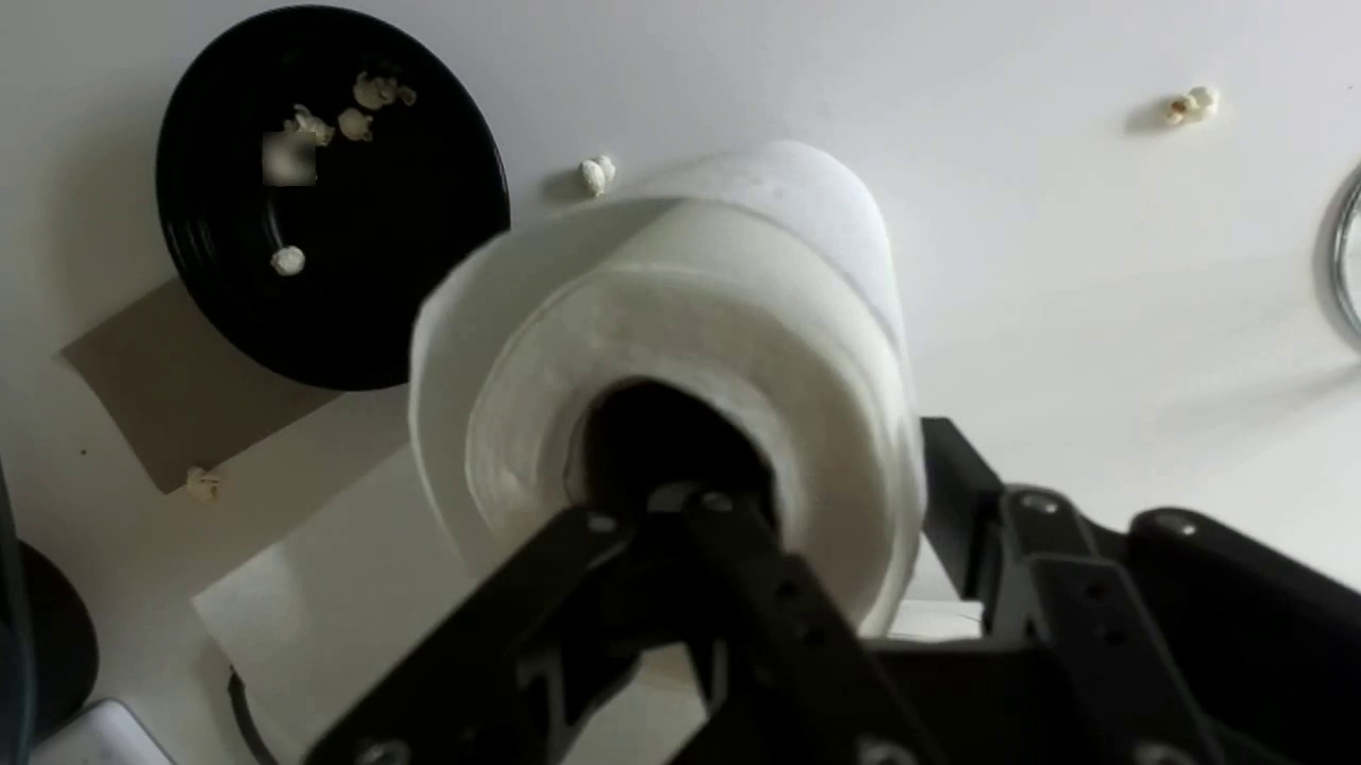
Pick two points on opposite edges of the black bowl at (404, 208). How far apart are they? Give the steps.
True size ~ 17.9 cm
Edge pixels: (224, 334), (417, 43)
Apparent size = sqrt((417 - 224)**2 + (334 - 43)**2) = 349 px
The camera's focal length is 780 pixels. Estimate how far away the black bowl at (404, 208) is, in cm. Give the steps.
Depth = focal length * true size / apparent size = 780 * 17.9 / 349 = 40.0 cm
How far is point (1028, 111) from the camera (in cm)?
37.3
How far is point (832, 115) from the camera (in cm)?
38.5
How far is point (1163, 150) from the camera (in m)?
0.37
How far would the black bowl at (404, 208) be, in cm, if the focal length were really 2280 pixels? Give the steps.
Depth = focal length * true size / apparent size = 2280 * 17.9 / 349 = 116.9 cm
